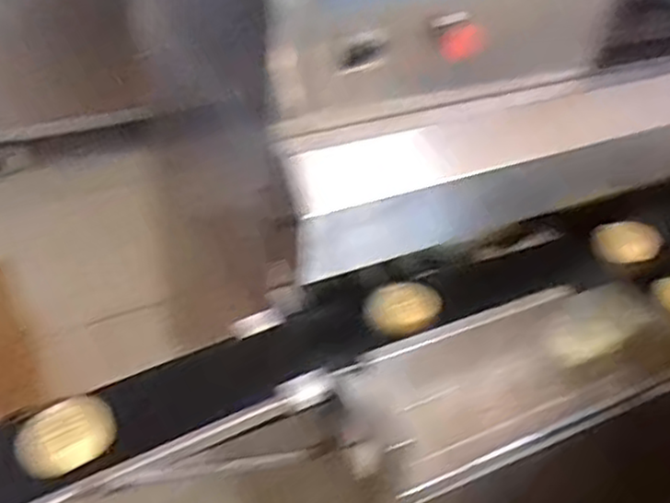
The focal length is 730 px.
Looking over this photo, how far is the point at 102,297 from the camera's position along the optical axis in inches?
101.85

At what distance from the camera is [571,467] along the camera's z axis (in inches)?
54.61

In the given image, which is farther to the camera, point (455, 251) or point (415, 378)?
point (455, 251)

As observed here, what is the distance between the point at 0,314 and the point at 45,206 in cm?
45.9

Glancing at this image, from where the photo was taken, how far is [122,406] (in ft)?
2.71

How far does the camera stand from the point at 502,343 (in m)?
1.08

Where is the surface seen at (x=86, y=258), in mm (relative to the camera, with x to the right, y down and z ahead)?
(-865, 23, 2556)

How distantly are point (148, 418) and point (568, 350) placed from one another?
58.6 centimetres

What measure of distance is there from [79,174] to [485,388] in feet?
5.72

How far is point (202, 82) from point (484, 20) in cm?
94.9

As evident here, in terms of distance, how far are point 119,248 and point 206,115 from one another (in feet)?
2.71

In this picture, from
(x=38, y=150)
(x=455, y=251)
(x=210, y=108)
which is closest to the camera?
(x=455, y=251)

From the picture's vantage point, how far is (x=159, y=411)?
84.4cm

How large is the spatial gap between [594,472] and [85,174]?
1.74 metres

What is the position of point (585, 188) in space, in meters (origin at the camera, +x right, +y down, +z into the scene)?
(0.460, -0.116, 1.337)

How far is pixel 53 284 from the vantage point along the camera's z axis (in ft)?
8.83

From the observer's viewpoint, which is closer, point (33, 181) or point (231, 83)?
point (231, 83)

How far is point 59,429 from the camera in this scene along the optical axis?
0.78m

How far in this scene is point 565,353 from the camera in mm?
1043

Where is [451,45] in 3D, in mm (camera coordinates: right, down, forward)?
(140, -247, 874)

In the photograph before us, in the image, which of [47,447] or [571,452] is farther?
[571,452]

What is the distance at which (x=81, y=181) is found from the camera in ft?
7.78

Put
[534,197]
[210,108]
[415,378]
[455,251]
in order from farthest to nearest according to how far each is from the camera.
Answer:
[210,108] → [534,197] → [455,251] → [415,378]
